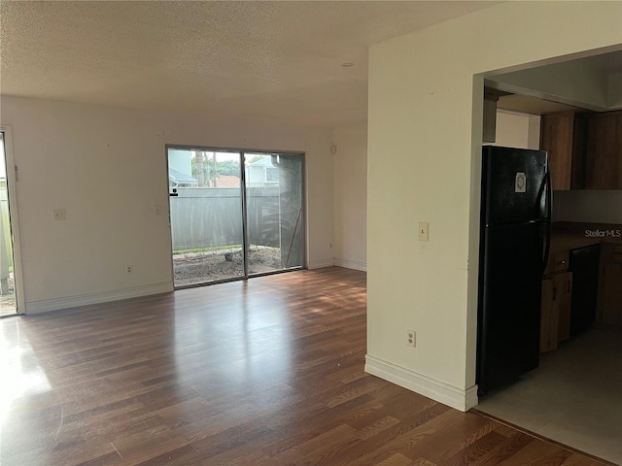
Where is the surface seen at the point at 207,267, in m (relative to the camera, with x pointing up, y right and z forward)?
(-0.51, -1.54, 6.61)

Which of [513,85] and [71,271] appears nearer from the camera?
[513,85]

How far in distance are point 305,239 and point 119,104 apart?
3.58m

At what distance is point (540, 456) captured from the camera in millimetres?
2295

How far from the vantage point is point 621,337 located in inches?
160

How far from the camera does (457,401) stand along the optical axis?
280 centimetres

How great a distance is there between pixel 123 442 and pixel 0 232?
3.73 m

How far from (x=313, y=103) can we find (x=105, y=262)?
3.25m

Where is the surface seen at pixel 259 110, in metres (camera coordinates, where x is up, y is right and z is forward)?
(1.61, -0.67, 5.80)

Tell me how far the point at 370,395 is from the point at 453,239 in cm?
118

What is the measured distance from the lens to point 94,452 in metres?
2.37

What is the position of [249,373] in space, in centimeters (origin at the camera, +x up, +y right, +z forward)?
(-107, -47, 338)

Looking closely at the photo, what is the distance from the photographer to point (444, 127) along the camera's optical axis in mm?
2730

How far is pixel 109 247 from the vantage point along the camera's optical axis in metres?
5.57

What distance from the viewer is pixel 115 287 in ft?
18.6

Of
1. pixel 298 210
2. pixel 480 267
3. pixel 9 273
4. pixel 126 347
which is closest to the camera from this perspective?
pixel 480 267

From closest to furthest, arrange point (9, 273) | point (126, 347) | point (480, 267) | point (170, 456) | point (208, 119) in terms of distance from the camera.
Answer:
point (170, 456) → point (480, 267) → point (126, 347) → point (9, 273) → point (208, 119)

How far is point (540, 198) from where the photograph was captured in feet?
10.2

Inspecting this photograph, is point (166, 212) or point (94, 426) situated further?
point (166, 212)

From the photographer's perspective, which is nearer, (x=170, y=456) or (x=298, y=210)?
(x=170, y=456)

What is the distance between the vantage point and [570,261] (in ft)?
12.7

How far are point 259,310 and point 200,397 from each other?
2185mm

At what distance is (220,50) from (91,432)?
2609 millimetres
